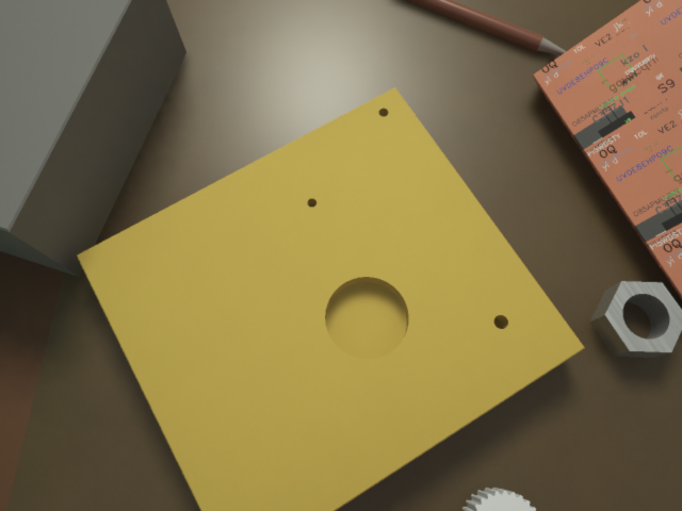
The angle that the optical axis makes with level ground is 72°.
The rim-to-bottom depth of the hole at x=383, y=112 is 7 millimetres.
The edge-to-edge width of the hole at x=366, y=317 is 37 millimetres.
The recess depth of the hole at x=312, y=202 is 7 millimetres.
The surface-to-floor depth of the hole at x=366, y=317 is 9 millimetres.
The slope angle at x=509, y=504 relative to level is 0°.
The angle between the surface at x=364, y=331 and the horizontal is 0°.
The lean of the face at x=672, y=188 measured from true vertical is 59°.
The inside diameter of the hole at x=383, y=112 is 5 millimetres.
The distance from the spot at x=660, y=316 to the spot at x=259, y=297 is 185 millimetres.
